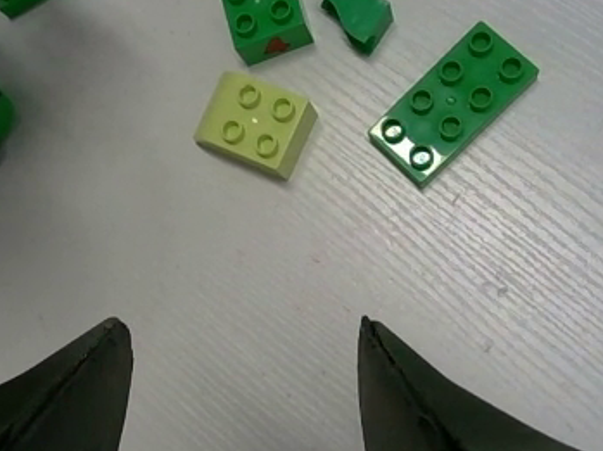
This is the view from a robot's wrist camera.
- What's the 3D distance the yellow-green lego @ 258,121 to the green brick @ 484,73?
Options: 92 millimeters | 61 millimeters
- 92 millimeters
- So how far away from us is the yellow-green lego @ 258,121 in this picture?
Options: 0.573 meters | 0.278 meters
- 0.278 meters
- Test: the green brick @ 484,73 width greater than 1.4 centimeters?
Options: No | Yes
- Yes
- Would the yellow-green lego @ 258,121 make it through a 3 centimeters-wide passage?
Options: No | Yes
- No
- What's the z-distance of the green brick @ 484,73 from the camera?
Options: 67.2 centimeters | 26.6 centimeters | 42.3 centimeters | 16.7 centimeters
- 26.6 centimeters
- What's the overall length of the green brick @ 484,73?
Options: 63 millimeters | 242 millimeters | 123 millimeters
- 63 millimeters
